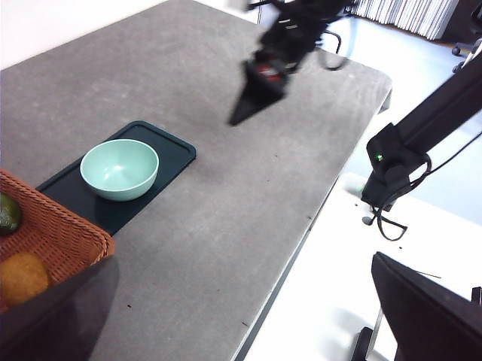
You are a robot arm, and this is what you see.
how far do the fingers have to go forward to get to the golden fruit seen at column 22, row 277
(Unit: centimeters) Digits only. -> 24.3
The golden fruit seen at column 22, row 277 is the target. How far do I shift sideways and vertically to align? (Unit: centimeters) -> 27.2 left, then 18.5 down
